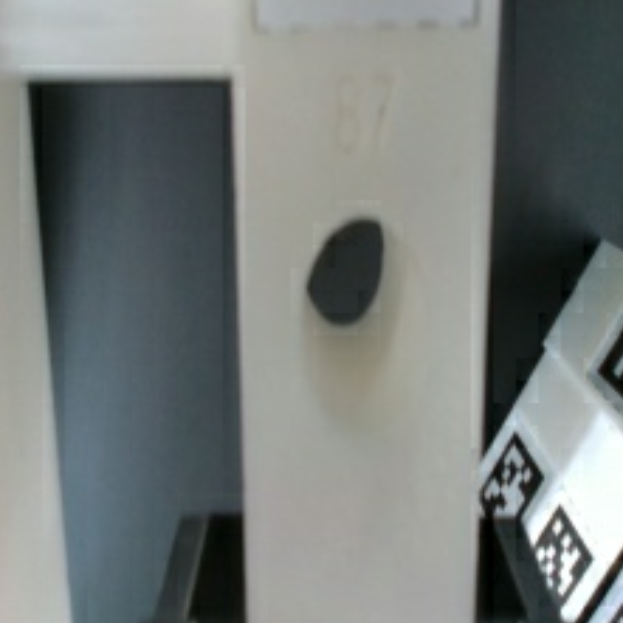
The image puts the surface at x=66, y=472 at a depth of 169 mm.
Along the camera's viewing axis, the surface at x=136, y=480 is 172 mm out.
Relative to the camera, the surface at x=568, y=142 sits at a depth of 158 mm.
